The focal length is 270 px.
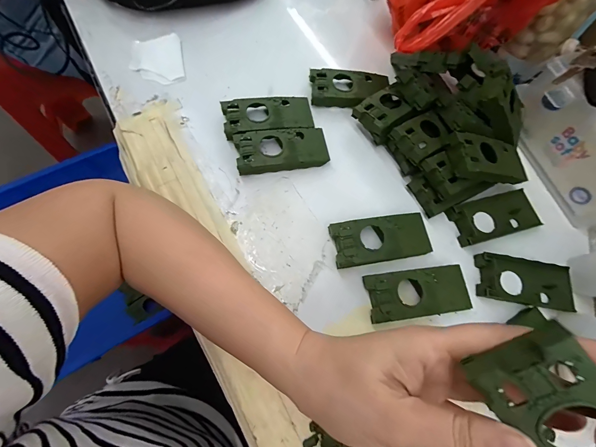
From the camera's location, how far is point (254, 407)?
0.242 meters

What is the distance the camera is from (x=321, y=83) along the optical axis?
0.341 meters

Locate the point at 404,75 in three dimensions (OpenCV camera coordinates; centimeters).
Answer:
(11.7, -16.3, 30.1)

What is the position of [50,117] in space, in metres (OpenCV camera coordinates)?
(-0.799, -0.343, 0.884)

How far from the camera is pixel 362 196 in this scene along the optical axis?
0.315 m

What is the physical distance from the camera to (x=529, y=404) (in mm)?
119

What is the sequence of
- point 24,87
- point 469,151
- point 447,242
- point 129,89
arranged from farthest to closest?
point 24,87 → point 129,89 → point 447,242 → point 469,151

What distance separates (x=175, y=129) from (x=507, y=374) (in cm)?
35.8

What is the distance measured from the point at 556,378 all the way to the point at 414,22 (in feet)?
1.017

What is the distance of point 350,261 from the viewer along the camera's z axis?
0.272m

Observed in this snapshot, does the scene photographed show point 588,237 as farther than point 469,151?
Yes

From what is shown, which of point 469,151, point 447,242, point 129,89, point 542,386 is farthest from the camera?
point 129,89

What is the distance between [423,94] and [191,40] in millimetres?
303

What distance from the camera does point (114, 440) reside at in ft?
0.671

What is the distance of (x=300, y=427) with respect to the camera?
0.792 ft

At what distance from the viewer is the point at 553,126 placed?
313 millimetres

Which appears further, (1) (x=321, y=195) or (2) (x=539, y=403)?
(1) (x=321, y=195)

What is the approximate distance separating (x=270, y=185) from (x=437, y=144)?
0.188 metres

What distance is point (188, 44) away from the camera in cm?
36.0

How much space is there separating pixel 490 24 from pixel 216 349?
0.471 m

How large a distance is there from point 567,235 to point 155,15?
59.1 cm

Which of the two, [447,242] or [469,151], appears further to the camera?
[447,242]

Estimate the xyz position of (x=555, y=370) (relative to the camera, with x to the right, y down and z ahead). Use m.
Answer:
(0.107, 0.061, 0.114)
